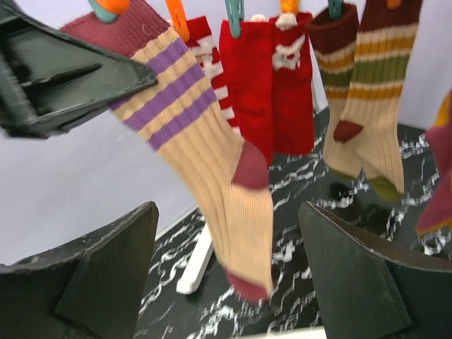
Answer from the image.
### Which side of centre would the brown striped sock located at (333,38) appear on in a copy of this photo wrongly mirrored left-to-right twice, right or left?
Right.

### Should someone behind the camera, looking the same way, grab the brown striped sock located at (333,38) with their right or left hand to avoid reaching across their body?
Right.

